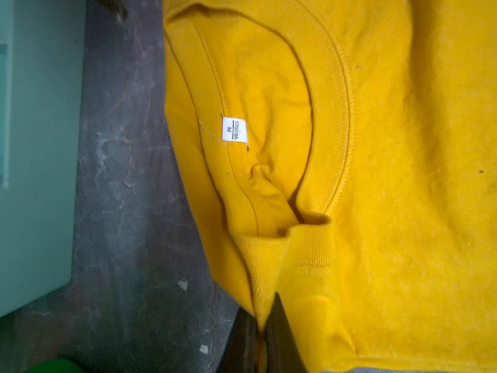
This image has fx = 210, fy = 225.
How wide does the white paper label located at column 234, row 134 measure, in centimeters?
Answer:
Around 1.5 centimeters.
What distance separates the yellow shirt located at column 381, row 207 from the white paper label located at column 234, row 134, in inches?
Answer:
Around 3.7 inches.
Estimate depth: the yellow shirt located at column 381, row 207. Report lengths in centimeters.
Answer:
Around 11.6 centimeters.
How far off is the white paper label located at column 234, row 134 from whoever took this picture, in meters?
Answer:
Around 0.126 meters.
